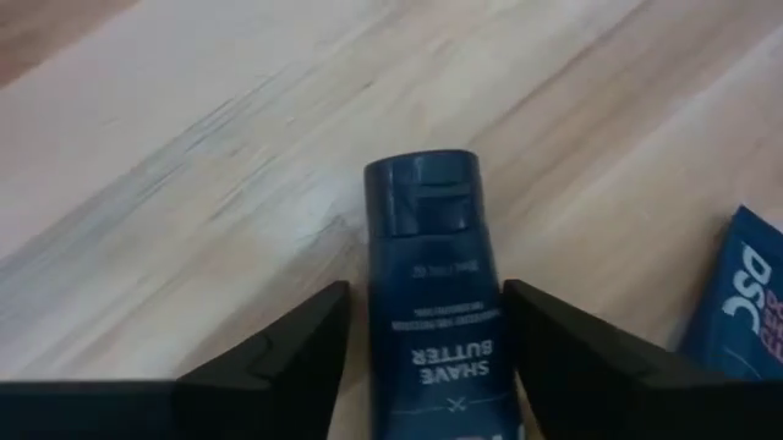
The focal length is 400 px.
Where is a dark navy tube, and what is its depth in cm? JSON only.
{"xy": [444, 390], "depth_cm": 7.9}
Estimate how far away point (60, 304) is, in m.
0.100
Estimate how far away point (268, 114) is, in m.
0.110
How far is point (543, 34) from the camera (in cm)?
11.9
